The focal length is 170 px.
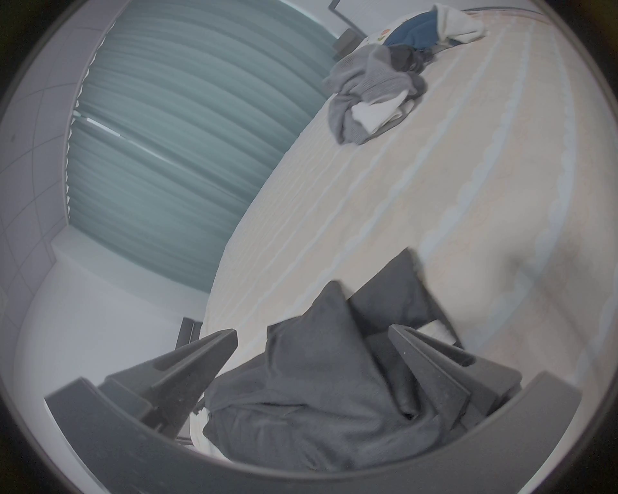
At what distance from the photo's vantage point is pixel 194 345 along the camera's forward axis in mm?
61

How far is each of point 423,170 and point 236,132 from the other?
4.918ft

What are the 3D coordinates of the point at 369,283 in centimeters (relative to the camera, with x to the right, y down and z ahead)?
(5.7, 3.5, 15.0)

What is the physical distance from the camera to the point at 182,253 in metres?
1.71

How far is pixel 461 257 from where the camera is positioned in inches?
3.90

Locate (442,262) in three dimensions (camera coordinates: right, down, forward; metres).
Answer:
(0.106, 0.012, 0.110)

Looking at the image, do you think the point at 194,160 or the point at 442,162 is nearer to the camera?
the point at 442,162

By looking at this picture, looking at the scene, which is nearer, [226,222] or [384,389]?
[384,389]

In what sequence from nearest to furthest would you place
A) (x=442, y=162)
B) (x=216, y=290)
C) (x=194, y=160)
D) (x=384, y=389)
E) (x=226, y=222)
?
(x=384, y=389) → (x=442, y=162) → (x=216, y=290) → (x=194, y=160) → (x=226, y=222)

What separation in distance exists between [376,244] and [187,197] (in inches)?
70.77

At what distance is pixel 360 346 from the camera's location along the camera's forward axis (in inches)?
4.94

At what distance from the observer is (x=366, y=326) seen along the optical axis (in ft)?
0.44

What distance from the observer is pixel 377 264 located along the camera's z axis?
0.16m

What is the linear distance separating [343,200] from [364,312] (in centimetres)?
17.4

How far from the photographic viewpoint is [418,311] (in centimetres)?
10.5

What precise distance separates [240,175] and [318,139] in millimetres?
1088

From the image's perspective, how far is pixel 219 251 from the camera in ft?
5.97

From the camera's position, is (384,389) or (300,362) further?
(300,362)

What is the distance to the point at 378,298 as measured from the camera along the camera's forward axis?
13.6 centimetres

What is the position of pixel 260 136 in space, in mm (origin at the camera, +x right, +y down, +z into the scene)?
(-405, -920, 1210)

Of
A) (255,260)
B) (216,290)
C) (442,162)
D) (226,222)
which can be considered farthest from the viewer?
(226,222)

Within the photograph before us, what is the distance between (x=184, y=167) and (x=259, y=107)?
0.84m

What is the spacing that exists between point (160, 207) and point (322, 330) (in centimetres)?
199.3
